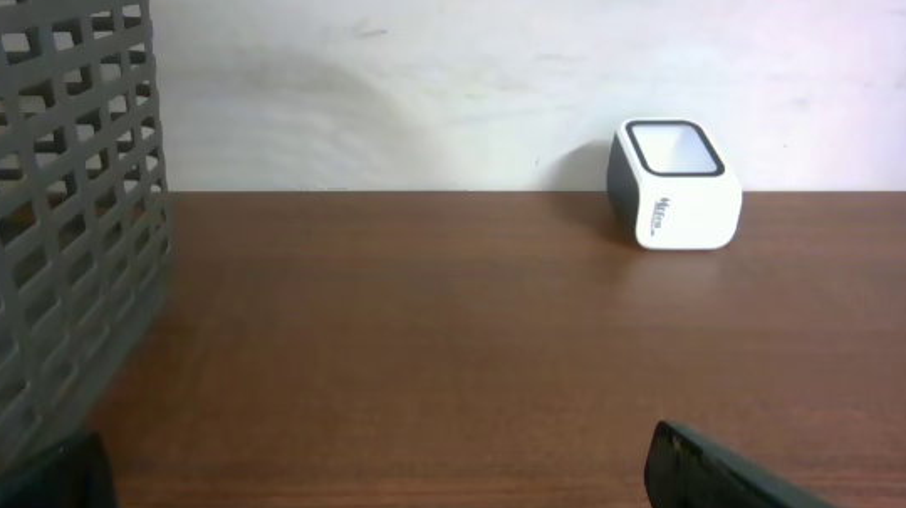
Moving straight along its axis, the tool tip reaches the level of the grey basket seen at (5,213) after 143 millimeters.
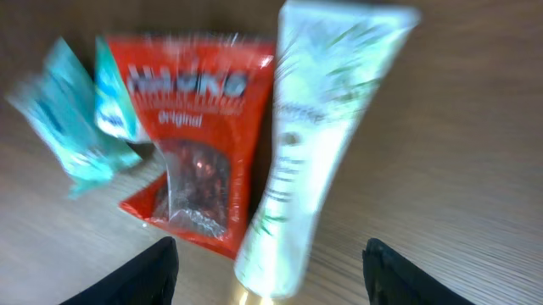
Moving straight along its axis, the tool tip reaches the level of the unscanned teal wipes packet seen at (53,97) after 164 millimeters.
